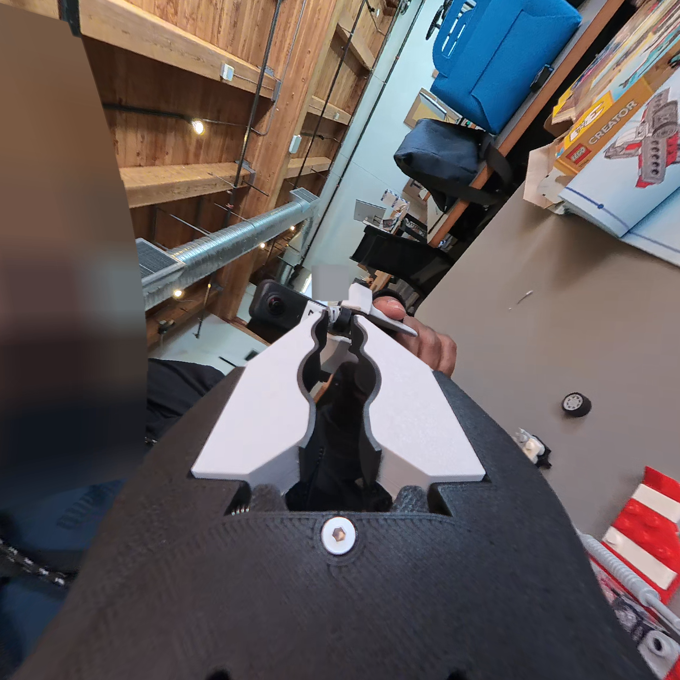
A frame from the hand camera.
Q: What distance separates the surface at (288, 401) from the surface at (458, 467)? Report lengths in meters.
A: roughly 0.047 m
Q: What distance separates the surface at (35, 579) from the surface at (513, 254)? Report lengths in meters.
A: roughly 0.544 m
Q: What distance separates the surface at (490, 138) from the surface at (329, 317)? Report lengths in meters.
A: roughly 1.084 m
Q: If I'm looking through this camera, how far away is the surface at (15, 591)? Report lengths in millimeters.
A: Its depth is about 180 mm.
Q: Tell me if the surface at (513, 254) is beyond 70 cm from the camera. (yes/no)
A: no
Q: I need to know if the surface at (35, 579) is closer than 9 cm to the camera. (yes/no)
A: no
